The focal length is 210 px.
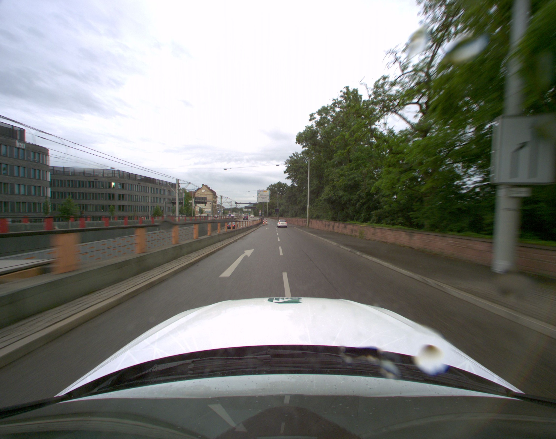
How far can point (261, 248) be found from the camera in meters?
10.9

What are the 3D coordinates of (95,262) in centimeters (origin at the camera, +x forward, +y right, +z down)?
(424, -380, 89)

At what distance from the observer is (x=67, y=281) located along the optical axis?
3.49 meters

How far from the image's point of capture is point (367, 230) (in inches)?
572

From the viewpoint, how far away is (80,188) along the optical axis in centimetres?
6501

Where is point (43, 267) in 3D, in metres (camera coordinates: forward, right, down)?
(4.42, -5.06, 1.03)

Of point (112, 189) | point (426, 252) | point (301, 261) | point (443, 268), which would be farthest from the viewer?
point (112, 189)

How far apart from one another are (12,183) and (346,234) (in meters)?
64.6

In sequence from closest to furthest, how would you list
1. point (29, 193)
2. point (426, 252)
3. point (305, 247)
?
point (426, 252), point (305, 247), point (29, 193)

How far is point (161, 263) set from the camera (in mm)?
6391

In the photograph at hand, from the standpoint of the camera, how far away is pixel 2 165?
40.4 m

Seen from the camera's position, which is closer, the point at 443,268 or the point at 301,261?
the point at 443,268

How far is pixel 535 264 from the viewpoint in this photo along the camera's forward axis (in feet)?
16.8

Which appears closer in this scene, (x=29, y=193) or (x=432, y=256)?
(x=432, y=256)

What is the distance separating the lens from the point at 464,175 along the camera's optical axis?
8.63 metres

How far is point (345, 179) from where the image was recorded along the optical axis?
838 inches

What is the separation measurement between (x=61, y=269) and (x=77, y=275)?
0.30 meters

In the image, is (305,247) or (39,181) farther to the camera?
(39,181)

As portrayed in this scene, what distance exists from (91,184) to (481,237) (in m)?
106

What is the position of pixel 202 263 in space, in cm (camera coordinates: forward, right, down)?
(713, -272, 155)

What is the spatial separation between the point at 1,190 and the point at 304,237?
61043 millimetres

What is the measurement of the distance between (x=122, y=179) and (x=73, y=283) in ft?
271

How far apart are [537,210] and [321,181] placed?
122ft
